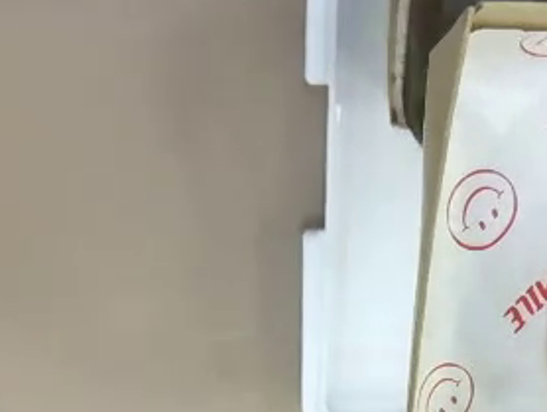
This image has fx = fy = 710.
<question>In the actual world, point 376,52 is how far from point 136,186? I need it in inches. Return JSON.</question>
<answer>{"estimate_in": 7.3}</answer>
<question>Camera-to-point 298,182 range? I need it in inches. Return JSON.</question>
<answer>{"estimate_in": 19.5}</answer>
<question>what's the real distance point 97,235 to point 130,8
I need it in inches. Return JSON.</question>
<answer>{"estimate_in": 6.2}</answer>
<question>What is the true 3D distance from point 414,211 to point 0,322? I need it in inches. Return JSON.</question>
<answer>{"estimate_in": 12.6}</answer>
